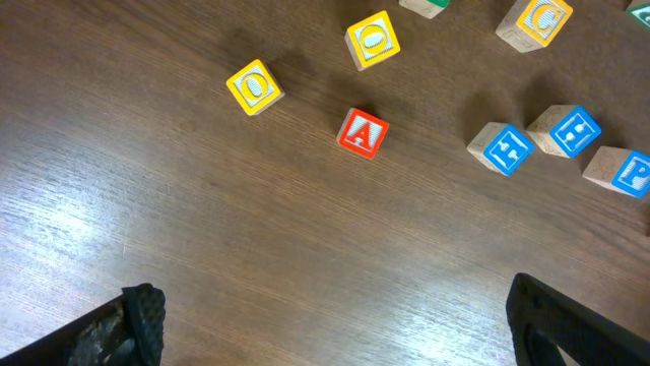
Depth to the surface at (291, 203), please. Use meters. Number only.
0.295
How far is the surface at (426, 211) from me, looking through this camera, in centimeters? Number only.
29.7
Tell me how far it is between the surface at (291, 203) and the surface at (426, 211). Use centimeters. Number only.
12.1
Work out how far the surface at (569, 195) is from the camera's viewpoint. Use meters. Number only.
0.294
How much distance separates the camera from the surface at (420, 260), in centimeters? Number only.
30.8
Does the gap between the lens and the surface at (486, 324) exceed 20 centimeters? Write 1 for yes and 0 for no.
1
